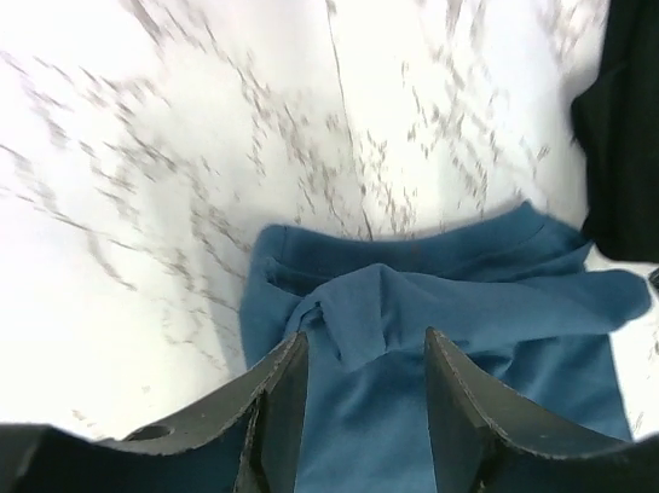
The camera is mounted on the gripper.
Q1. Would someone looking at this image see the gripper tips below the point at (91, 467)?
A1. No.

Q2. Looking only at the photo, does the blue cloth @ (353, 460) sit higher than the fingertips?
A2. No.

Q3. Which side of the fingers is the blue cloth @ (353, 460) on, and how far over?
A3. Left 0.6 centimetres.

